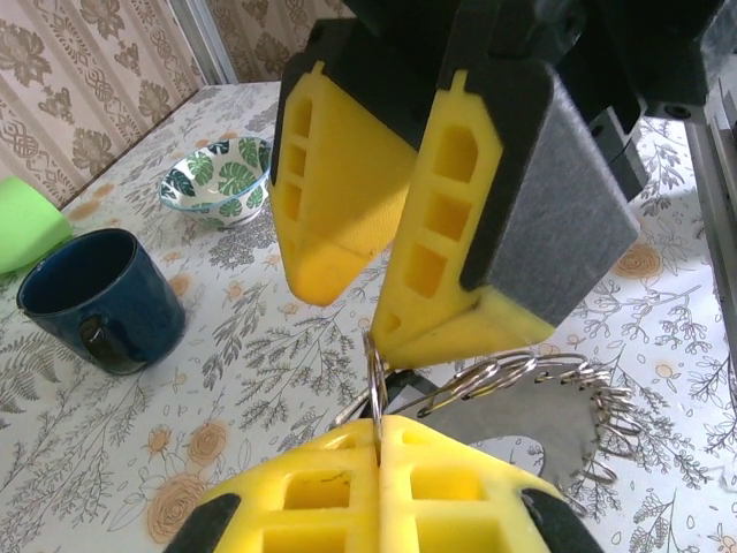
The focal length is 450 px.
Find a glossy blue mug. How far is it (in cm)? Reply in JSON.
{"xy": [90, 310], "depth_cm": 29.9}
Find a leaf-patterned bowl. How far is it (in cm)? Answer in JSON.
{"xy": [215, 184], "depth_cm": 49.9}
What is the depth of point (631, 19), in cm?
8.9
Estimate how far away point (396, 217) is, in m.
0.146
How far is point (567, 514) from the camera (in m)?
0.058
